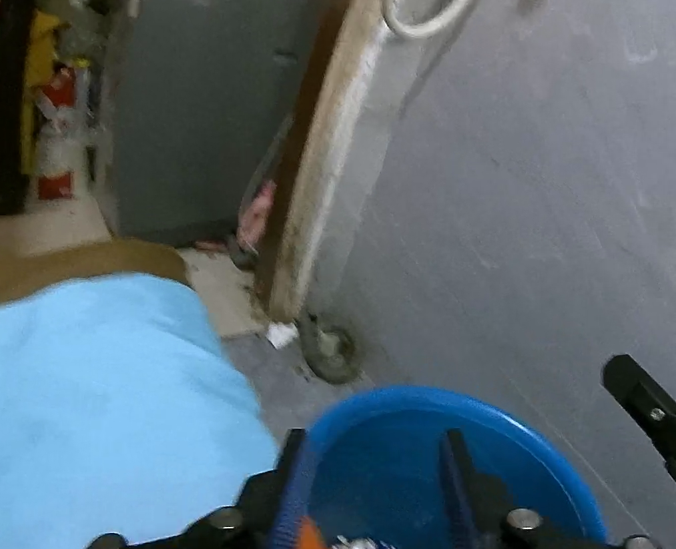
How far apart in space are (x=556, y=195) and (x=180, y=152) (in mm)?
871

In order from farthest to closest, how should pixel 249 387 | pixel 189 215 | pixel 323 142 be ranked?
pixel 189 215, pixel 323 142, pixel 249 387

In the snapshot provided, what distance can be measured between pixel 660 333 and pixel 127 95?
3.648 feet

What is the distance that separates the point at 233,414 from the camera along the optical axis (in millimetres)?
152

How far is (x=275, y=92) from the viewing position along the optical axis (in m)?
1.013

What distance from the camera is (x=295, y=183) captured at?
0.842 metres

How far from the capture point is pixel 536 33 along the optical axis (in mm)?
511

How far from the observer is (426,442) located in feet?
1.208

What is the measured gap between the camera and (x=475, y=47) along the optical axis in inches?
23.94

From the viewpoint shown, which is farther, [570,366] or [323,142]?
[323,142]

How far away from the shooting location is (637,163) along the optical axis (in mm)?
421

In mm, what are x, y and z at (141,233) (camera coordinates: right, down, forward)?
(-549, -131, 1052)

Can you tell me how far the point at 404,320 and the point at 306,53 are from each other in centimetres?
74.6

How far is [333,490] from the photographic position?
1.189ft

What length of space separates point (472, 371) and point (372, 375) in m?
0.293

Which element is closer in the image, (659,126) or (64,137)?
(659,126)

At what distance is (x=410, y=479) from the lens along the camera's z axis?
38.9 centimetres

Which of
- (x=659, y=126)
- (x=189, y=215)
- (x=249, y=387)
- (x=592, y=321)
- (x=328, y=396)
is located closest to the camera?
(x=249, y=387)

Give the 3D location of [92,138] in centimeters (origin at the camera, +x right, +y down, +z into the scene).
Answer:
(-89.4, -52.6, 124.1)

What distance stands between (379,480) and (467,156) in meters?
0.531

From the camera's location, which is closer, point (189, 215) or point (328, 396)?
point (328, 396)

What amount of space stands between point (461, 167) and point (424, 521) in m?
0.555

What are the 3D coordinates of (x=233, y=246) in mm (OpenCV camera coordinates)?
(-312, -88, 1194)
